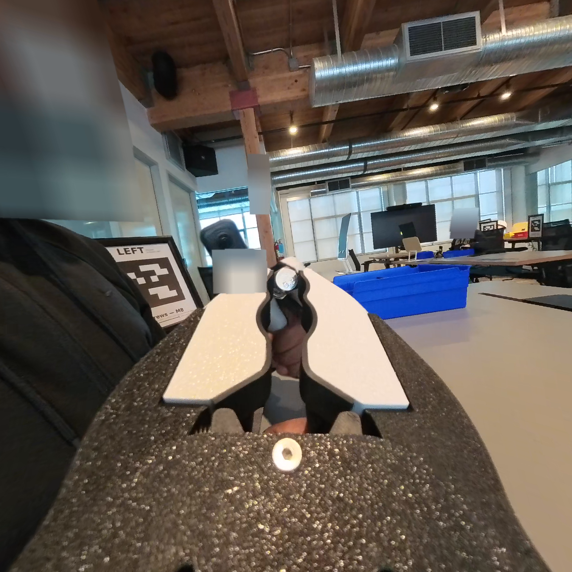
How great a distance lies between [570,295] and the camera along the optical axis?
56.2 centimetres

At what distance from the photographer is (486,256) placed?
260.4 centimetres

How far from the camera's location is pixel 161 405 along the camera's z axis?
61 mm

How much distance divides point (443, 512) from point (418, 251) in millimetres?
4146

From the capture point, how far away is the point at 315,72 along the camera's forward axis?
231.5 centimetres

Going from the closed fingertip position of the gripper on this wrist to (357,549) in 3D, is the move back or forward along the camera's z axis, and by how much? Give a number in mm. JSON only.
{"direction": "back", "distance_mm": 105}

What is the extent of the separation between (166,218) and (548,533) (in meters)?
3.58

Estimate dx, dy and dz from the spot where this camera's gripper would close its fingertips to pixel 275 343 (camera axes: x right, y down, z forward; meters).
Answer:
(-0.011, 0.071, 0.110)

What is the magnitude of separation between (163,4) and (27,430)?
3.52m

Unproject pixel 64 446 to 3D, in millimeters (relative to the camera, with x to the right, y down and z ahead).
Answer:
(-141, 102, 152)

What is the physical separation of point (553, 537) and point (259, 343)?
0.694ft

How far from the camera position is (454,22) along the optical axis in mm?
2142

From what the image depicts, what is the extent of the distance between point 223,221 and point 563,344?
0.50 metres

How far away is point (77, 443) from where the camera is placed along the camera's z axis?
0.16m

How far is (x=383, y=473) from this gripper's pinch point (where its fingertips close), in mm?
109

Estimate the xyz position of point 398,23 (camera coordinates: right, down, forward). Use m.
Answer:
(1.284, -2.998, 2.740)

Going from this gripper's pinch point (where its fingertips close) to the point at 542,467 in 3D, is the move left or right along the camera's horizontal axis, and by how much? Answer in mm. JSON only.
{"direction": "right", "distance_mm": 189}

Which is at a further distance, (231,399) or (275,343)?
(275,343)

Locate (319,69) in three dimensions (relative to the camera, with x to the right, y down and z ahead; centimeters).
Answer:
(32.2, -208.2, 230.5)

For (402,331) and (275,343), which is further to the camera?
(402,331)

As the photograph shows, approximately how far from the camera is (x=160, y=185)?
3.08 meters

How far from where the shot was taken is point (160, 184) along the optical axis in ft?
10.09

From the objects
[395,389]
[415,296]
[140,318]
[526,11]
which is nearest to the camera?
[395,389]

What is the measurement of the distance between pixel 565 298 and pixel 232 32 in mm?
3077

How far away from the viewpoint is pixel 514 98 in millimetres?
4239

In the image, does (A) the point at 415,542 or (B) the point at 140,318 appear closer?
(A) the point at 415,542

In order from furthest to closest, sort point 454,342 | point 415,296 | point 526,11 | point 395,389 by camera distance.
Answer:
point 526,11
point 415,296
point 454,342
point 395,389
